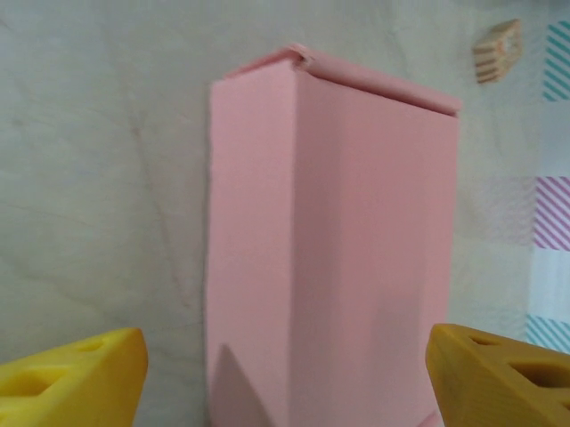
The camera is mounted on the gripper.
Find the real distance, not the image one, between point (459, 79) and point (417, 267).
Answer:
around 17.6 centimetres
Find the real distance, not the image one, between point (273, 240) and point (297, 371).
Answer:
around 3.8 centimetres
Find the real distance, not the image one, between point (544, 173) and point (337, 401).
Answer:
around 44.0 centimetres
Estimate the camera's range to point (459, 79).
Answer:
around 24.9 centimetres
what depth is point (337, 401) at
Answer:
around 11.3 centimetres
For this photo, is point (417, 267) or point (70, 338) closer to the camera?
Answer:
point (70, 338)
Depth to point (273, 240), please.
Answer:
around 9.9 centimetres
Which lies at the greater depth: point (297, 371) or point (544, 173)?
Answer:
point (544, 173)
